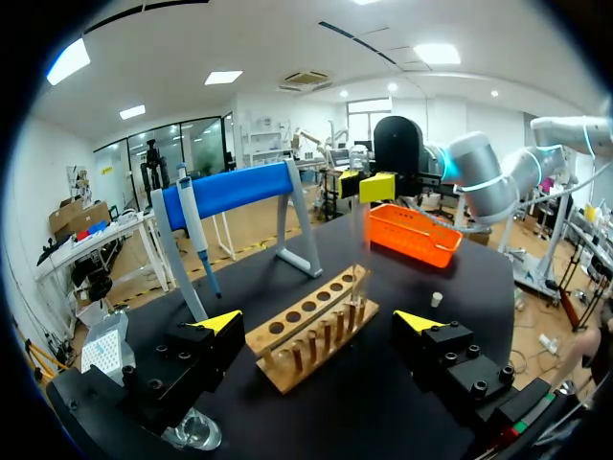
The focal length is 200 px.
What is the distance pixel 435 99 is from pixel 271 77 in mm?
3801

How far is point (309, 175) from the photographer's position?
5.115 metres

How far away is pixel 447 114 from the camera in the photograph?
11.174 feet

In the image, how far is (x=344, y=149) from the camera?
7.599 feet

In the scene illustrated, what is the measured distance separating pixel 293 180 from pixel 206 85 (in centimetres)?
420.7

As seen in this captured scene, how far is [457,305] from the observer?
0.357 metres

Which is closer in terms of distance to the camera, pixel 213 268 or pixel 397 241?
pixel 397 241

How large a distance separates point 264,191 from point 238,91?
15.944 ft

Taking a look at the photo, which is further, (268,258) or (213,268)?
(213,268)

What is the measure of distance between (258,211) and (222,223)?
0.674 metres

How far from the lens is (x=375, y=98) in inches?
184.83

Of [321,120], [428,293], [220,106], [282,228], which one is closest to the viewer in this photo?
[428,293]

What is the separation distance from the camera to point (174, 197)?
26.7cm

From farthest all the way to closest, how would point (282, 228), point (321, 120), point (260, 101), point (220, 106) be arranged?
point (321, 120) > point (220, 106) > point (260, 101) > point (282, 228)

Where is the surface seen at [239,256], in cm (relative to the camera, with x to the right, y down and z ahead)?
(-83.2, 17.4, 208.5)

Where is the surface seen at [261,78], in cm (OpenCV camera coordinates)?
(-110.0, -318.1, 293.9)

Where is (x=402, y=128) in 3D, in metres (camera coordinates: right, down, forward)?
(0.113, -0.147, 0.223)

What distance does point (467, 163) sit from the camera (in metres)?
0.275

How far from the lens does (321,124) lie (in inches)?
212.36

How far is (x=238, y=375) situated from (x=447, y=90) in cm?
522.4

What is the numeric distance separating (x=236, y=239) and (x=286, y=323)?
2.434m

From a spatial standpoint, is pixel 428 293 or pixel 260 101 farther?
pixel 260 101

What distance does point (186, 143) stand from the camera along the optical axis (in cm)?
421.3
